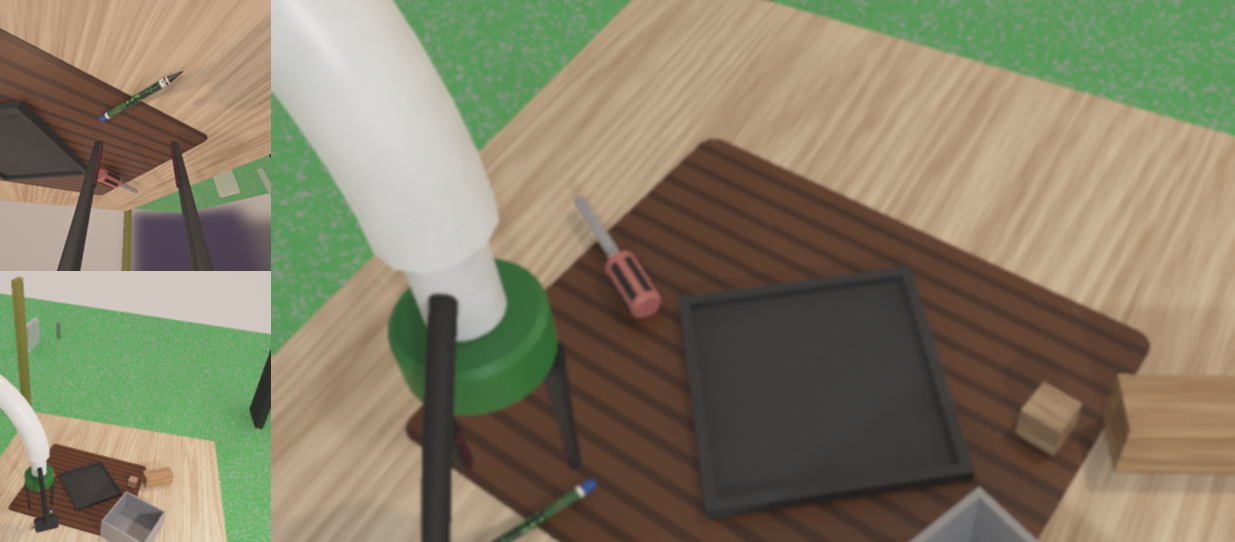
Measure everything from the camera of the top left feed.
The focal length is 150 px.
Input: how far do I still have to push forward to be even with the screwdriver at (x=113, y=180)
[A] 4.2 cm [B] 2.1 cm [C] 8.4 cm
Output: B
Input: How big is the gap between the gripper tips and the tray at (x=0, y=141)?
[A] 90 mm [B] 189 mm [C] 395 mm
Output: B
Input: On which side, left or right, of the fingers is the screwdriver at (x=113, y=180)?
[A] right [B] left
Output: B
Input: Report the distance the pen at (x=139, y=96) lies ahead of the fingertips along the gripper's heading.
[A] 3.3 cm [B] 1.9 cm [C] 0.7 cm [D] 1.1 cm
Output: A
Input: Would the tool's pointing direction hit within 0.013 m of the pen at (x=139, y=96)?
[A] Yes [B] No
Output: B
